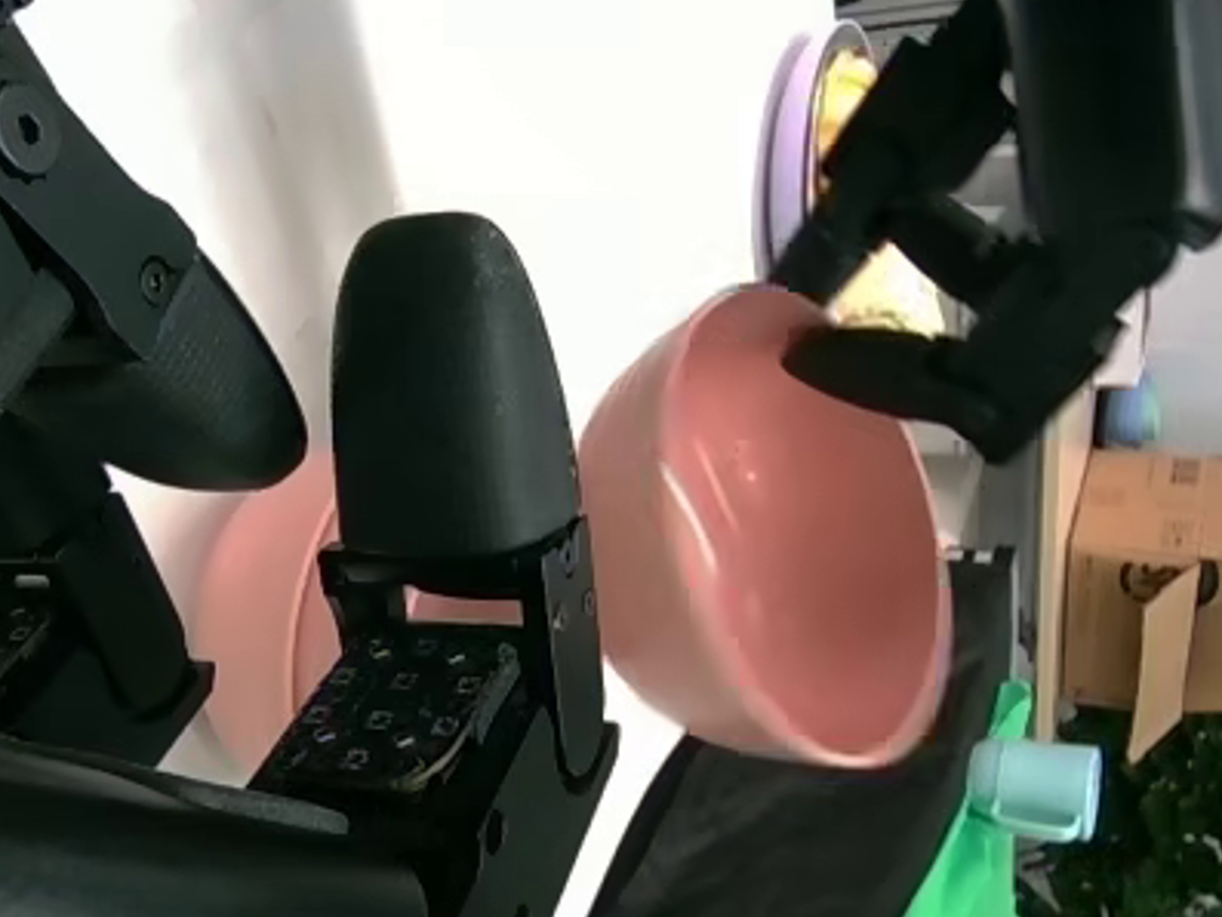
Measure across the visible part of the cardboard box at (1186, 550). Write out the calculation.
Physical span ≈ 41.1 cm
Edge pixels: (1184, 713), (1188, 457)
Span in pixels = √((1188 - 1184)² + (713 - 457)²) = 256 px
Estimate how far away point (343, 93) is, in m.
0.37
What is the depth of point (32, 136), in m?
0.09
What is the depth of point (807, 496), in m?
0.34
